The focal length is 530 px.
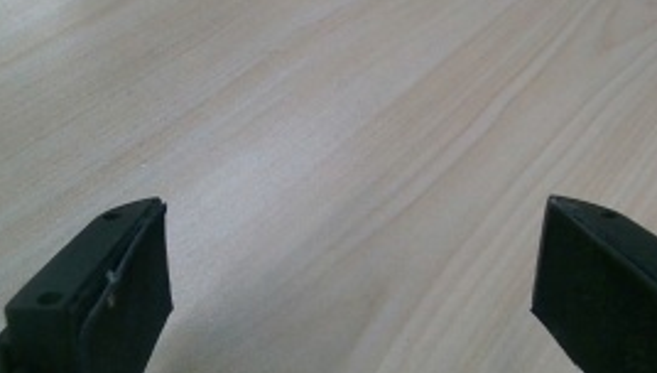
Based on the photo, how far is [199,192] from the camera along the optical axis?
0.476 ft

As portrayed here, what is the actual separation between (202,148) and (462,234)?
7.9 cm

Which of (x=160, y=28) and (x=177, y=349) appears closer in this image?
(x=177, y=349)

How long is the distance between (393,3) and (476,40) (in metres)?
0.03

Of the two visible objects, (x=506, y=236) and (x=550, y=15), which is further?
(x=550, y=15)

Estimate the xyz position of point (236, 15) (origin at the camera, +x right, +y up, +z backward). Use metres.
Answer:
(-0.031, 0.057, -0.177)

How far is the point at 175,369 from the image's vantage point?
0.402 ft

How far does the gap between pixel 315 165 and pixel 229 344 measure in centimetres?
5.7

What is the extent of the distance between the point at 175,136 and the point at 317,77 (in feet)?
0.16

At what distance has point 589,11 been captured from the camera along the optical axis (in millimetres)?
217

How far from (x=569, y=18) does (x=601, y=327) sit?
6.44 inches

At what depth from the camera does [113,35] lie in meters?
0.16

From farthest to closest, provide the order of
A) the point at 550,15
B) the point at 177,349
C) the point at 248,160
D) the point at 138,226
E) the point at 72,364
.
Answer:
1. the point at 550,15
2. the point at 248,160
3. the point at 177,349
4. the point at 138,226
5. the point at 72,364

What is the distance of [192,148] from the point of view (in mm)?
151

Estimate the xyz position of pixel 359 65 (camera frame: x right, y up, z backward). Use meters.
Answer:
(0.010, 0.040, -0.179)

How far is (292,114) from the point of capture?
0.16 metres

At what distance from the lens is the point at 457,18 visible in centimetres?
19.9

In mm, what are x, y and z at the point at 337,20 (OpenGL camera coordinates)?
(3, 57, -186)

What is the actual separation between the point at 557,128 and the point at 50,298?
0.17m

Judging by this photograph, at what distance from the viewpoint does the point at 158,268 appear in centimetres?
9.0

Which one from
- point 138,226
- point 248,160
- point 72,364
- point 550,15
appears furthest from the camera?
point 550,15

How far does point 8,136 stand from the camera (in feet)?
0.46

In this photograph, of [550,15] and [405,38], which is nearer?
[405,38]
